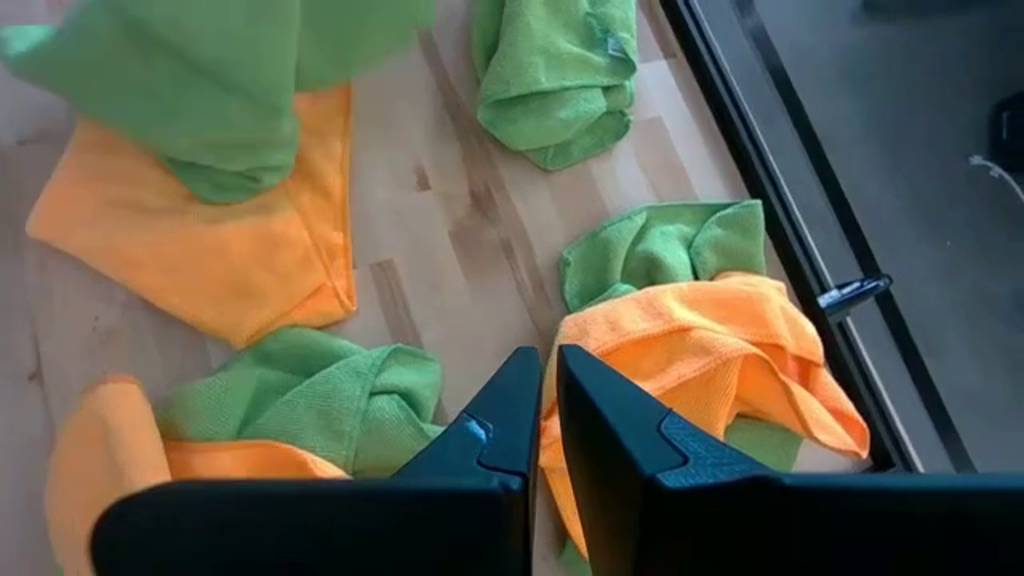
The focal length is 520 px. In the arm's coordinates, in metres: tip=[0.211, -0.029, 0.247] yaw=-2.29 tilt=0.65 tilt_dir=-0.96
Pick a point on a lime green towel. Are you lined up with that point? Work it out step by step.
Lime green towel: pixel (186, 71)
Going straight down, the gripper lands at: (456, 410)
Gap right in the image ≈ -0.154 m
Gap up in the image ≈ 0.165 m
Image right, in the arm's axes = (cos(yaw), sin(yaw)) = (cos(-2.29), sin(-2.29)) = (-0.659, -0.752)
Image up, in the arm's axes = (-sin(yaw), cos(yaw)) = (0.752, -0.659)
Move = gap right × image right + gap up × image up = -0.154 × (-0.659, -0.752) + 0.165 × (0.752, -0.659) = (0.226, 0.007) m
Target = tip + move = (0.211, -0.029) + (0.226, 0.007) = (0.437, -0.022) m
Distance to move = √(0.226² + 0.007²) = 0.226 m
Lined up (within 0.02 m)? 0.226 ≥ 0.02, so no
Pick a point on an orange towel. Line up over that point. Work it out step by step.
Orange towel: pixel (240, 266)
Going straight down, the gripper lands at: (456, 410)
Gap right in the image ≈ -0.140 m
Gap up in the image ≈ 0.084 m
Image right, in the arm's axes = (cos(yaw), sin(yaw)) = (cos(-2.29), sin(-2.29)) = (-0.659, -0.752)
Image up, in the arm's axes = (-sin(yaw), cos(yaw)) = (0.752, -0.659)
Move = gap right × image right + gap up × image up = -0.140 × (-0.659, -0.752) + 0.084 × (0.752, -0.659) = (0.155, 0.050) m
Target = tip + move = (0.211, -0.029) + (0.155, 0.050) = (0.366, 0.021) m
Distance to move = √(0.155² + 0.050²) = 0.163 m
Lined up before the move (within 0.02 m)? 0.163 ≥ 0.02, so no
